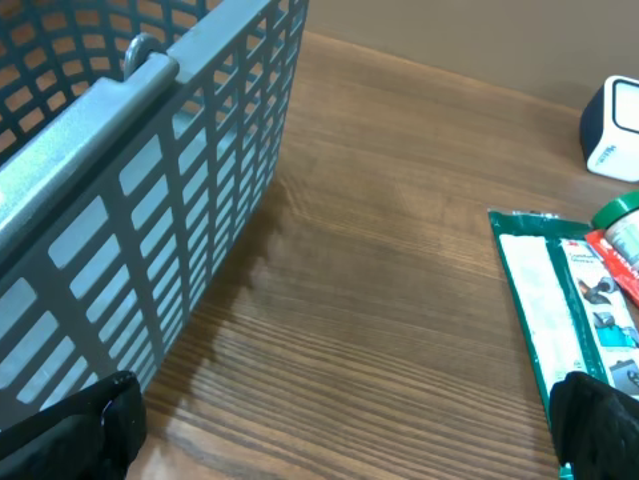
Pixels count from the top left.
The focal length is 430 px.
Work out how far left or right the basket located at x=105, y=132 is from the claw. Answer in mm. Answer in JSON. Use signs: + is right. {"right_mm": -70}
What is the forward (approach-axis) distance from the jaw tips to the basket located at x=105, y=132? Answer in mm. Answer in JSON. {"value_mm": 52}
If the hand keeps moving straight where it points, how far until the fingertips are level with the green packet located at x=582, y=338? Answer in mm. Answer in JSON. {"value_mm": 266}
